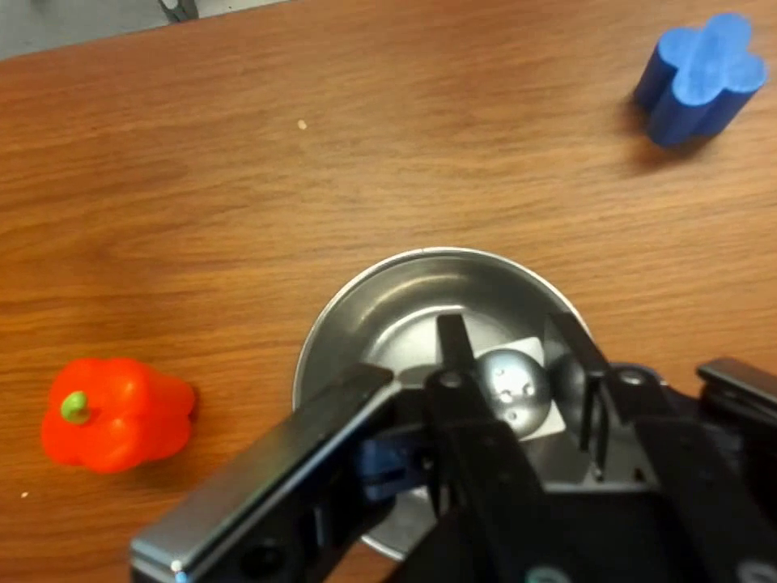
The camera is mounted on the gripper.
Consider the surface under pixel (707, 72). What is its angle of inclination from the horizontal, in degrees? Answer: approx. 1 deg
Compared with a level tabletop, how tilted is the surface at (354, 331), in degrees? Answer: approx. 72 deg
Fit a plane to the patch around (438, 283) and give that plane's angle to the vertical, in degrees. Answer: approx. 21 deg
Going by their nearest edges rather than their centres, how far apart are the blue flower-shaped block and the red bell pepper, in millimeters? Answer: approx. 241 millimetres
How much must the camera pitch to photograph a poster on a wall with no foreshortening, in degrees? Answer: approx. 76 deg
